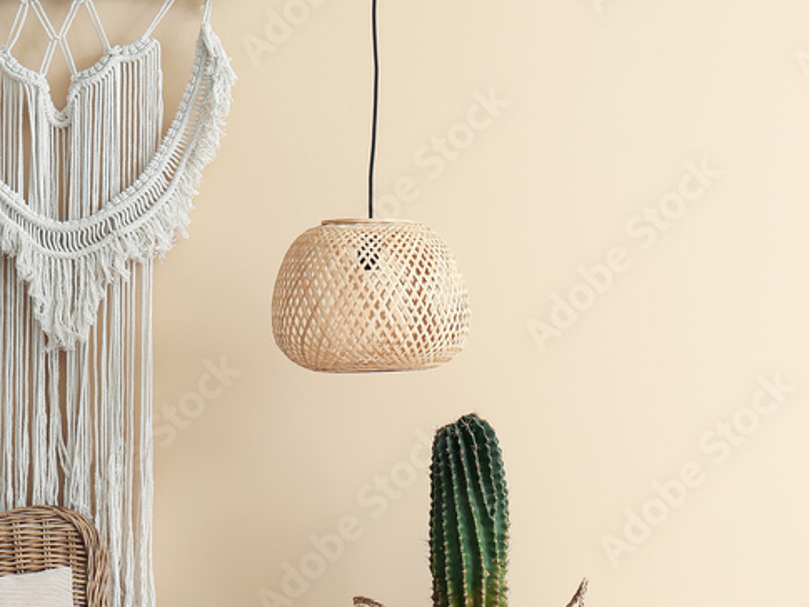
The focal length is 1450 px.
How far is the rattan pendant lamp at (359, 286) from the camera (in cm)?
250.6
